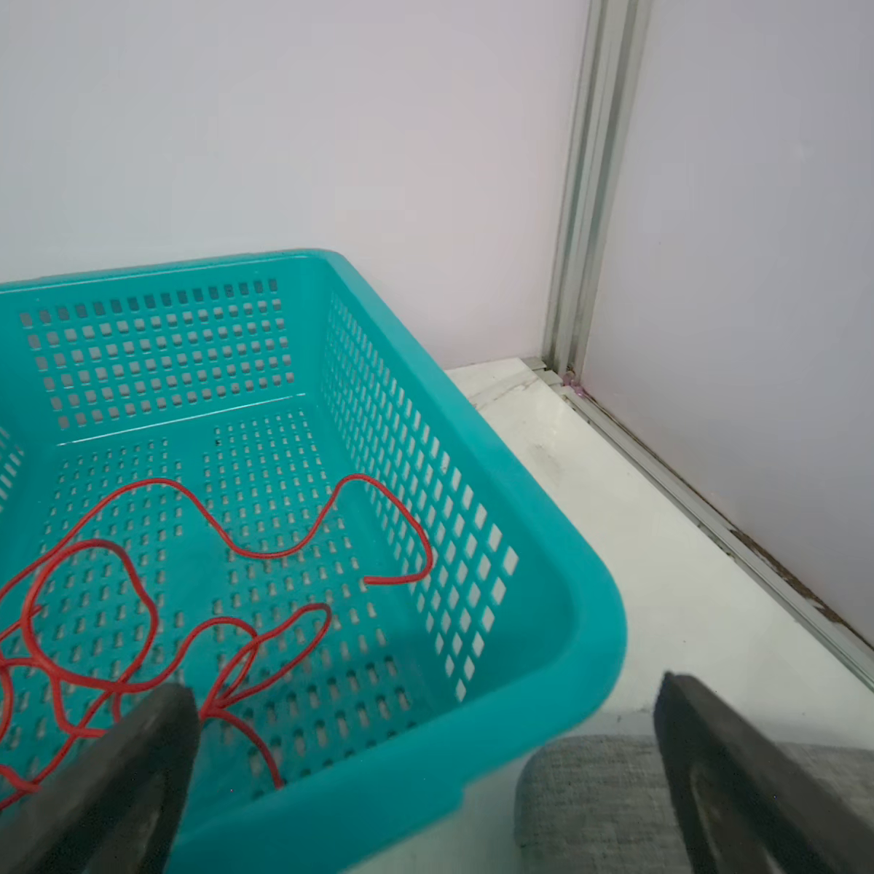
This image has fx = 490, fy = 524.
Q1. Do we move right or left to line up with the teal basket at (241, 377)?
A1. Left

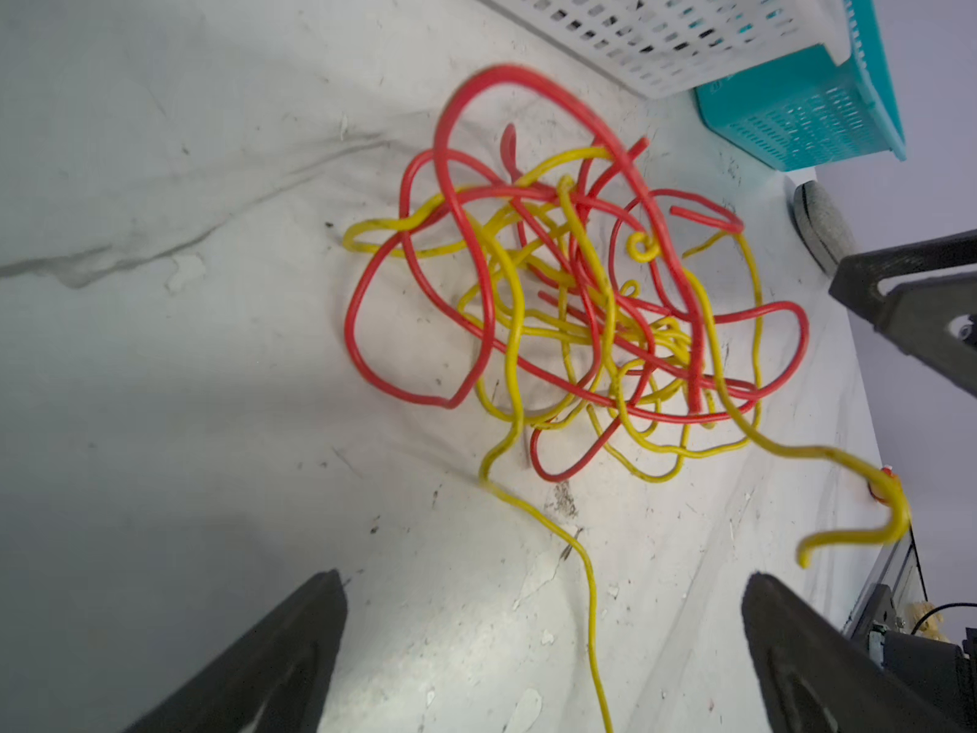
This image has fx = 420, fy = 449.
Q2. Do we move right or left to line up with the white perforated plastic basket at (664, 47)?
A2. Right

